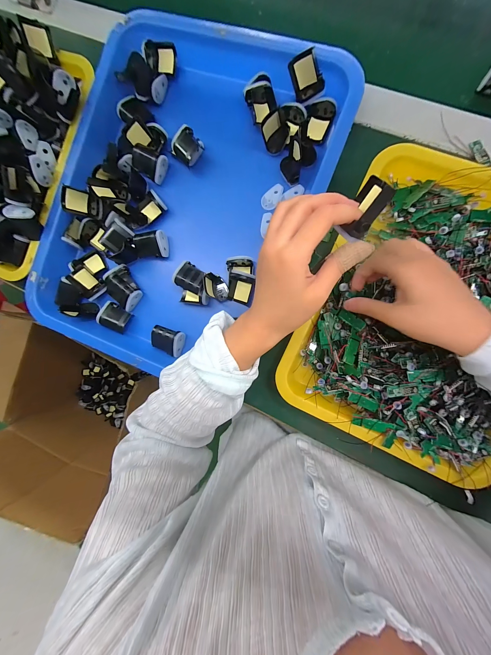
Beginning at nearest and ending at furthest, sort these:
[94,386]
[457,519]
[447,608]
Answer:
[447,608]
[457,519]
[94,386]

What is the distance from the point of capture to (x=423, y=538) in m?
0.20

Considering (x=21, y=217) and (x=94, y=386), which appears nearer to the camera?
(x=21, y=217)

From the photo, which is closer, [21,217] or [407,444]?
[407,444]

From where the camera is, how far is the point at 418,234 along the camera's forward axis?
0.27 meters

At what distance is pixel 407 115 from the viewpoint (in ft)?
0.91

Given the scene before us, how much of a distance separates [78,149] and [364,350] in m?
0.45

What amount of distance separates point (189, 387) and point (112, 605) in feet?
0.47

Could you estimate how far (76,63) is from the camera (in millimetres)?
314

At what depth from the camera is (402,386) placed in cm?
24.3

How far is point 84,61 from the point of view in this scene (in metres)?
0.31

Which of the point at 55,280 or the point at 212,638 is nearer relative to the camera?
the point at 212,638

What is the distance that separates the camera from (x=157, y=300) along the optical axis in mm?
336

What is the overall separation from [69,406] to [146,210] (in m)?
0.98

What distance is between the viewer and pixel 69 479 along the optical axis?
0.73 m

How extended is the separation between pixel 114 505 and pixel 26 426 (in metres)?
0.90

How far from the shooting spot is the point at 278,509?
216mm

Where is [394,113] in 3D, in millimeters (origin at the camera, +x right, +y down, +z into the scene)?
(184, -263, 279)

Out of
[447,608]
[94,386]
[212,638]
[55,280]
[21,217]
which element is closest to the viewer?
[212,638]

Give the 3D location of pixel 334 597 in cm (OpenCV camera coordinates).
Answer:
(5.9, 18.0, 15.4)

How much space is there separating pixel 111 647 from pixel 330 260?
0.28 m

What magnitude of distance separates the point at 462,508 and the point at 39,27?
80.8 cm

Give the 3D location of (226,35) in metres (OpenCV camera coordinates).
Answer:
(-0.024, -0.362, 0.280)
